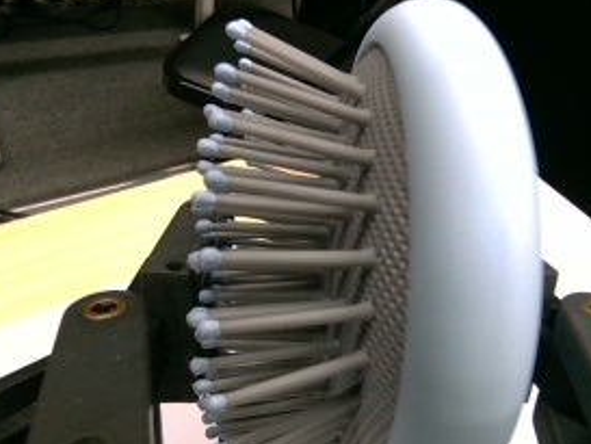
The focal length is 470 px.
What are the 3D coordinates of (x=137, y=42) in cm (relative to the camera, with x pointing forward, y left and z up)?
(174.8, 58.4, 66.3)

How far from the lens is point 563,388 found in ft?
0.242

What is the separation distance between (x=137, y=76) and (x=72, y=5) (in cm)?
54.1

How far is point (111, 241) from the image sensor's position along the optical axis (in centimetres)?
35.5

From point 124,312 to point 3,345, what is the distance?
0.789ft

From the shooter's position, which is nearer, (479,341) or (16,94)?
(479,341)

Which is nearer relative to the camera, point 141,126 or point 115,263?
point 115,263

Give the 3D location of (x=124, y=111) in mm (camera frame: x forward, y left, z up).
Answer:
(1464, 530, 341)

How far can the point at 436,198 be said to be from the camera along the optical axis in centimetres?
6.5

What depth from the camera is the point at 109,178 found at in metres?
1.259

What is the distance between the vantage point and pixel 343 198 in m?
0.082

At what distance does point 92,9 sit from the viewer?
6.067 ft

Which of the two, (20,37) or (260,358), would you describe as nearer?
(260,358)

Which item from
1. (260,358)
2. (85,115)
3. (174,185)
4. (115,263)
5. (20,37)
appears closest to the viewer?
(260,358)

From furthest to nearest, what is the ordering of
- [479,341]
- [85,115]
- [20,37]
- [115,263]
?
[20,37]
[85,115]
[115,263]
[479,341]

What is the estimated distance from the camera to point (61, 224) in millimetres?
356

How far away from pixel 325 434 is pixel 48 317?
252 millimetres

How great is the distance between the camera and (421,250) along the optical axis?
0.066 meters

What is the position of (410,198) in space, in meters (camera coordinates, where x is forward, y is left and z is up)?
(0.070, -0.017, 0.004)

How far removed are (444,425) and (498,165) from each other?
0.118 ft

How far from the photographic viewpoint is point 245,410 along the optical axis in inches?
3.26

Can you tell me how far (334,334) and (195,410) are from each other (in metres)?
0.205

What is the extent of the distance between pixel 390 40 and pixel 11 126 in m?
1.500
